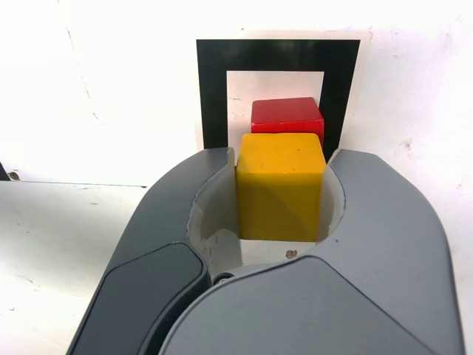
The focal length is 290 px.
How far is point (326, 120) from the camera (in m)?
0.197
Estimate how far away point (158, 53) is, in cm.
18.0
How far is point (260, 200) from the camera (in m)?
0.122
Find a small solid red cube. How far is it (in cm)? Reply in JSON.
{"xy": [298, 115], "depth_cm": 16.5}
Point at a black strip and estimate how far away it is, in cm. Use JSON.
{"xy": [332, 57], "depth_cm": 17.4}
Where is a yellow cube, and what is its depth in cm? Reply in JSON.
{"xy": [281, 166], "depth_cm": 12.2}
